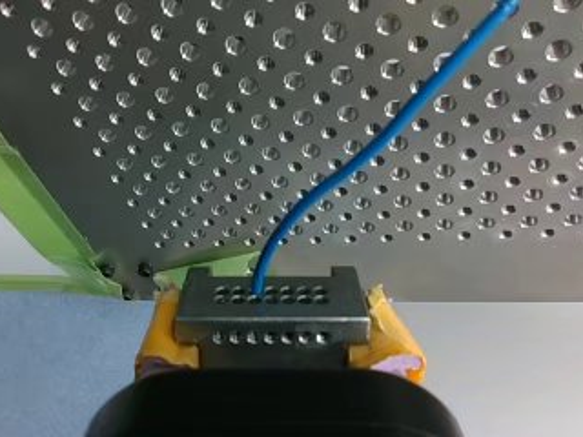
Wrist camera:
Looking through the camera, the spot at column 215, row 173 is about eleven inches away.
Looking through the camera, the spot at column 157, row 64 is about nine inches away.
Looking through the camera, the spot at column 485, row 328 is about twenty inches away.
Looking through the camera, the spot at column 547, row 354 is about nineteen inches away.
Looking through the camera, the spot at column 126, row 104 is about ten inches away.
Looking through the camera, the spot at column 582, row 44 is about eight inches away.
